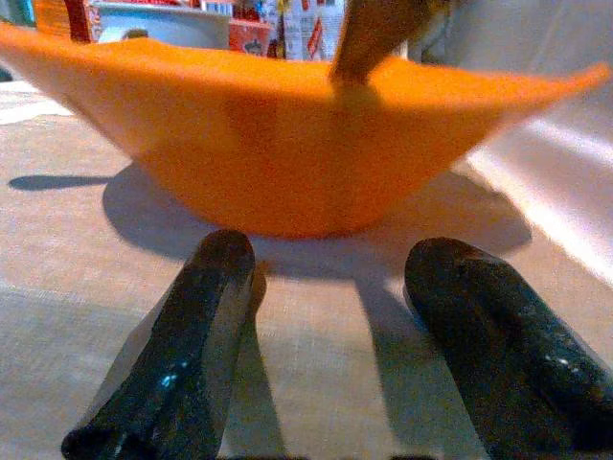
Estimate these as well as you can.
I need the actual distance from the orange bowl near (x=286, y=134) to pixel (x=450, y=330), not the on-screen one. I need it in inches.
About 2.1 in.
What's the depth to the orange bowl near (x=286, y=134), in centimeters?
About 8.2 cm.
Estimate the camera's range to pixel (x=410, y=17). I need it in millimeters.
About 60 mm.
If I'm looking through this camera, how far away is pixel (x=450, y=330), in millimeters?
About 82 mm.
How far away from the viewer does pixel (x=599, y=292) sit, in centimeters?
About 10.9 cm.
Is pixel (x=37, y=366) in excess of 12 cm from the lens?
Nope.
